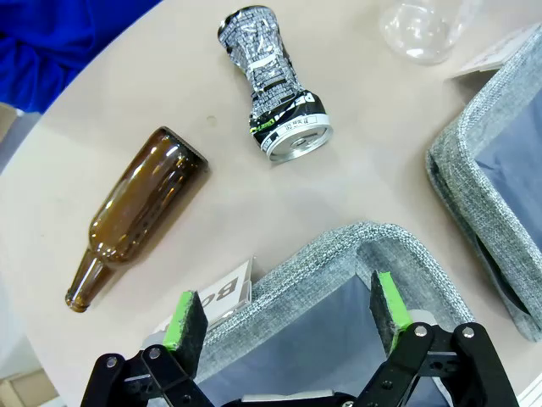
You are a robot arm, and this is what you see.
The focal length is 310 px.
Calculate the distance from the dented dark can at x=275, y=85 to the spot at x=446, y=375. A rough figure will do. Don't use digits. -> Twenty-one centimetres
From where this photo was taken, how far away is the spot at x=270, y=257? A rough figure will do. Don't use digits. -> Twenty-five centimetres
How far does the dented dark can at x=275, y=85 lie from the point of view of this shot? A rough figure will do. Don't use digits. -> Twenty-two centimetres
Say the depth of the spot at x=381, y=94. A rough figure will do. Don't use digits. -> Twenty-five centimetres
